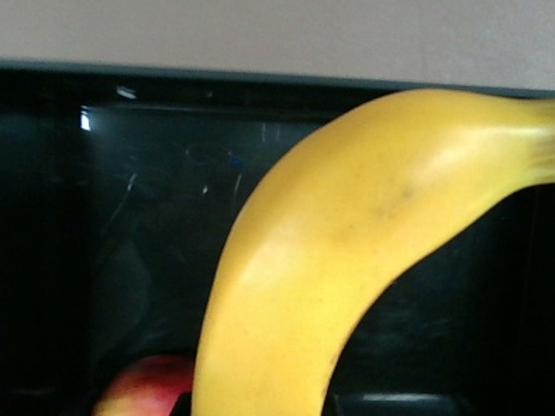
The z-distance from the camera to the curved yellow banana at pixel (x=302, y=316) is 12.0 centimeters.
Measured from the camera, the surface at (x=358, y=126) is 12.4 centimeters away.
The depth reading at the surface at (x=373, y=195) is 11.8 centimeters.
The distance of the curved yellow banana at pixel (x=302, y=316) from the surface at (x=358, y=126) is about 4.4 centimeters.
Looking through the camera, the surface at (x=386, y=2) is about 32.1 centimeters away.
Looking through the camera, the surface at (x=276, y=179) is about 12.6 centimeters away.
